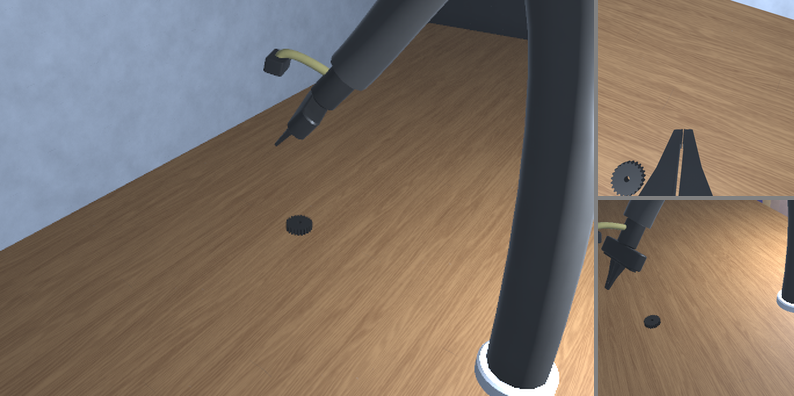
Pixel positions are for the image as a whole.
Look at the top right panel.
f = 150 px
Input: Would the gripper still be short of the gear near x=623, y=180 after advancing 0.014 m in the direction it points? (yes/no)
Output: yes
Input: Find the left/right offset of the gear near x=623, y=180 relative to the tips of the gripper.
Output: 8.6 cm left
